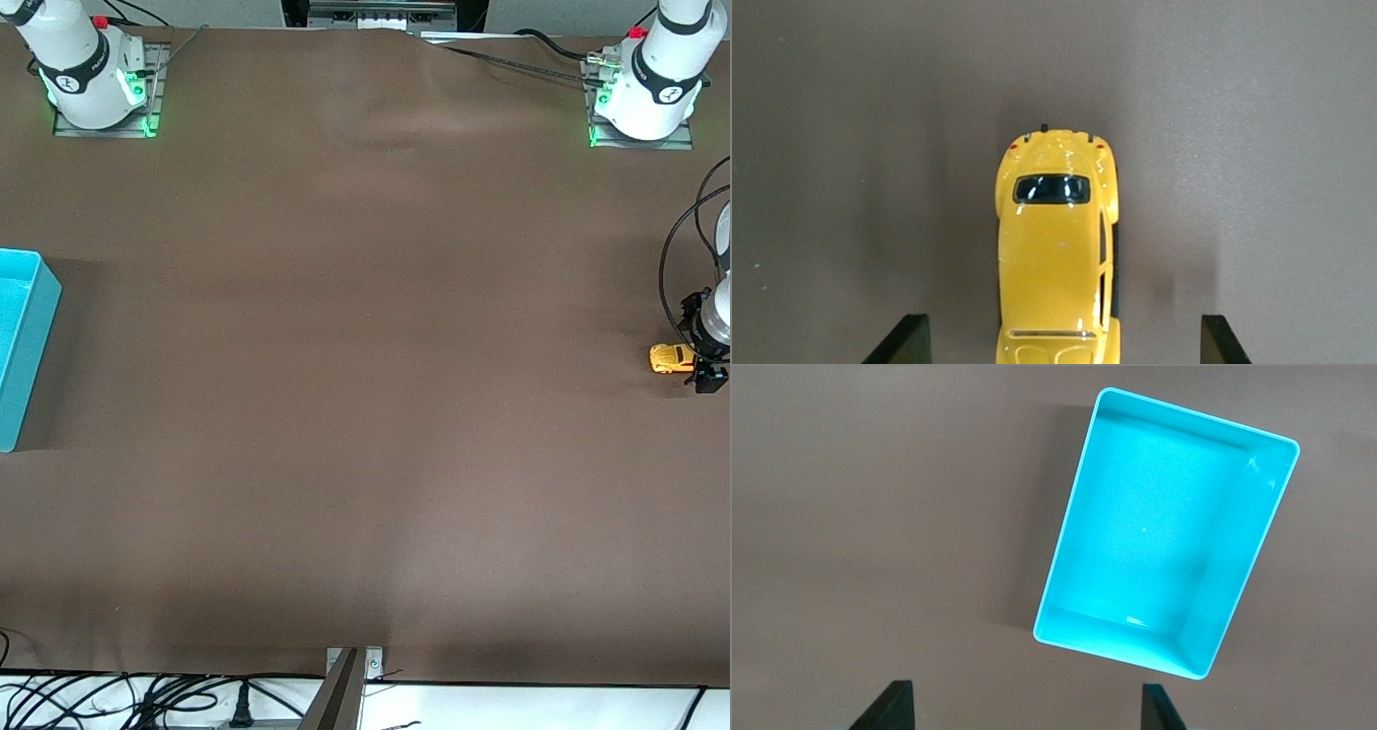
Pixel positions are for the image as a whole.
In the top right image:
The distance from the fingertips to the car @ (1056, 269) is 1.0 inches.
